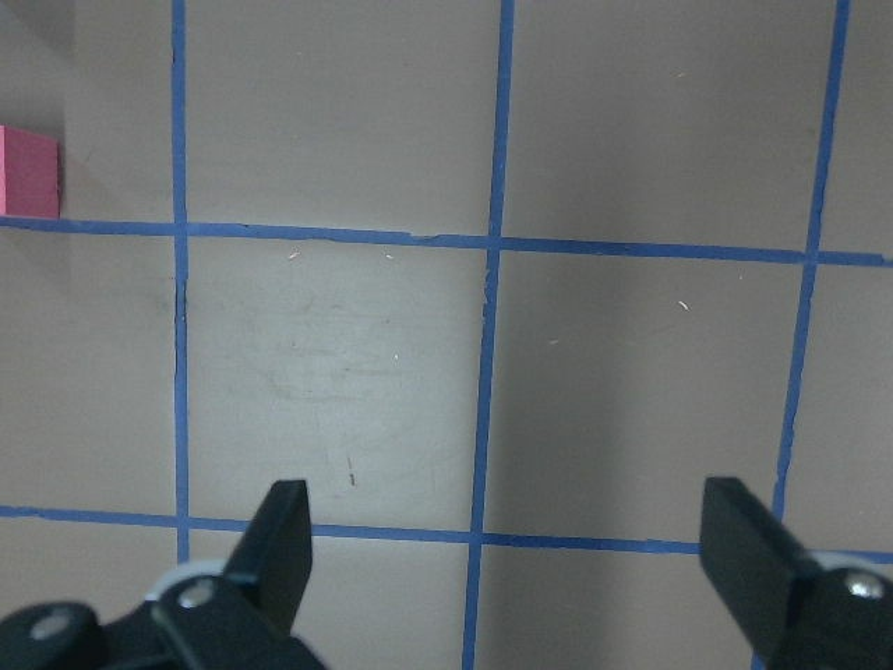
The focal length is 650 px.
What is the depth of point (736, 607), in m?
0.13
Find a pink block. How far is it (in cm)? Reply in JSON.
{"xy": [29, 157], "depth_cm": 46.2}
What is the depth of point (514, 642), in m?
0.54
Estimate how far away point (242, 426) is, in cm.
52.1
